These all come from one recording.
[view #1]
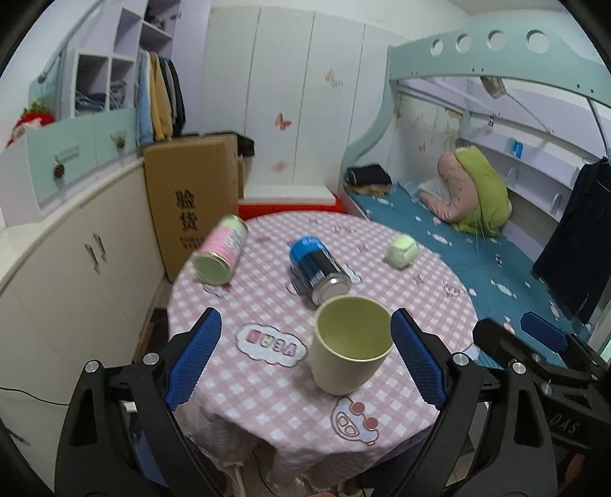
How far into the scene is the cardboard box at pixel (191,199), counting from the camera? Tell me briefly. The camera is 104.7 centimeters from the cardboard box at pixel (191,199).
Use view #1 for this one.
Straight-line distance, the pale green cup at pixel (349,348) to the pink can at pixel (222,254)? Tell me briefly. roughly 23.5 centimeters
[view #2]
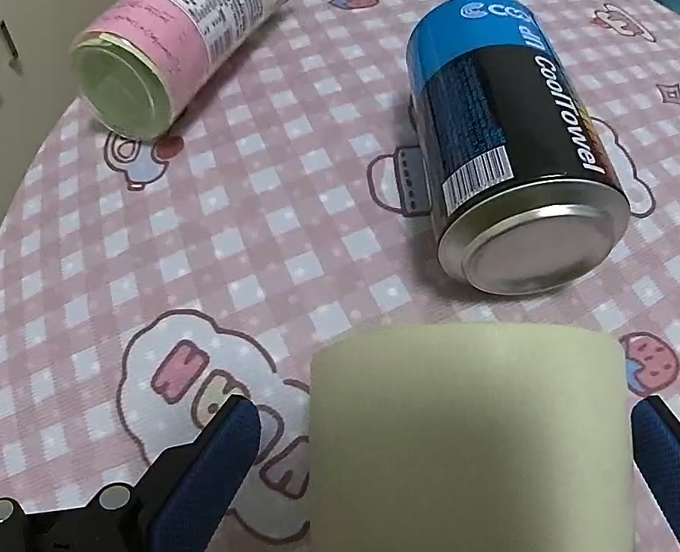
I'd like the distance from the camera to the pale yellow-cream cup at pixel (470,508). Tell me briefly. Roughly 7.0 centimeters.
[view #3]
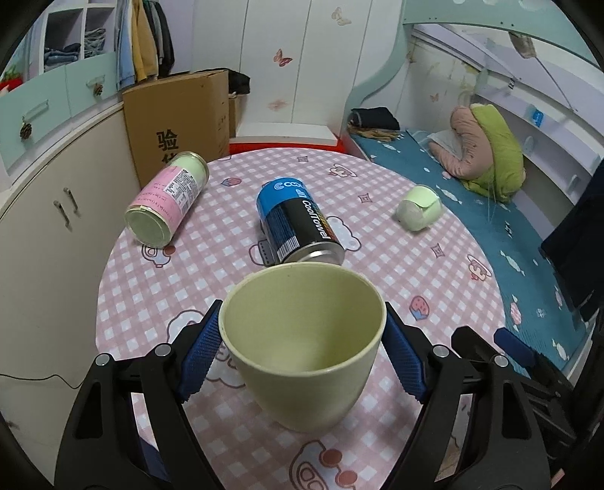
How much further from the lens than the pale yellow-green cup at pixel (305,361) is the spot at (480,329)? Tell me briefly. Close to 6.6 centimeters.
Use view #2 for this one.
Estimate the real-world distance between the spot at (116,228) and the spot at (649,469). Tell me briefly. Roughly 21.4 centimeters in a straight line.
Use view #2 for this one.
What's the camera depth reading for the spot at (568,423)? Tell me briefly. Around 7.3 centimeters.
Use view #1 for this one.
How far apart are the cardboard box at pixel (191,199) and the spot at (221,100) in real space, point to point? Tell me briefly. About 88.7 centimeters, straight-line.
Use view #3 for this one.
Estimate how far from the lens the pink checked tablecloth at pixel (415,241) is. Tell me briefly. 30.9 centimeters from the camera.
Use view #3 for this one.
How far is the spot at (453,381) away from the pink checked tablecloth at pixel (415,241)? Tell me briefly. Roughly 28.2 centimeters in a straight line.
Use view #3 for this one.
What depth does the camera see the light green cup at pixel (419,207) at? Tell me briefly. Looks like 28.7 centimeters.
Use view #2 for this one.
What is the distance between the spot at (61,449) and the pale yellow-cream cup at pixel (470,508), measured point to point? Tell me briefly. Close to 15.5 centimeters.
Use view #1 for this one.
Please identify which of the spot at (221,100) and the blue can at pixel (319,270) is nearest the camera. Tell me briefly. Should be the blue can at pixel (319,270).
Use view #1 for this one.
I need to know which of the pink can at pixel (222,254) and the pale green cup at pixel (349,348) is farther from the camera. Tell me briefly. the pink can
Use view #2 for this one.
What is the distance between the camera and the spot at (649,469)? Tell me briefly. Estimated at 8.4 centimeters.
